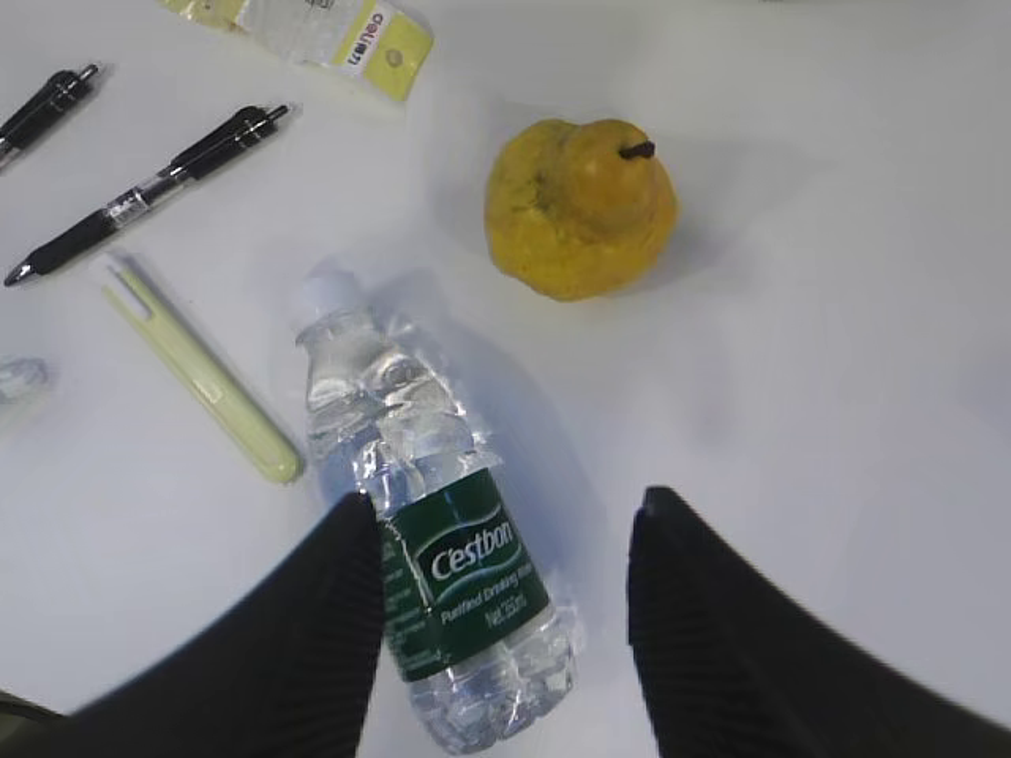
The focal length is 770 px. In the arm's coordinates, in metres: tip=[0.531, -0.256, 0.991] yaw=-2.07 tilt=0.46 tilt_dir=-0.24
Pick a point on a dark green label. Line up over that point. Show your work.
Dark green label: at (465, 588)
Where the gripper would land: (553, 417)
Error right in the image: about -0.028 m
Error up in the image: about -0.053 m
Image right, in the arm's axes = (cos(yaw), sin(yaw)) = (cos(-2.07), sin(-2.07)) = (-0.479, -0.878)
Image up, in the arm's axes = (-sin(yaw), cos(yaw)) = (0.878, -0.479)
Move = error right * image right + error up * image up = -0.028 * (-0.479, -0.878) + (-0.053) * (0.878, -0.479) = (-0.033, 0.050) m
Target = tip + move = (0.531, -0.256) + (-0.033, 0.050) = (0.498, -0.206) m
Distance to move = sqrt((-0.033)^2 + 0.050^2) = 0.060 m
Lined up already (within 0.02 m)? 0.060 >= 0.02, so no
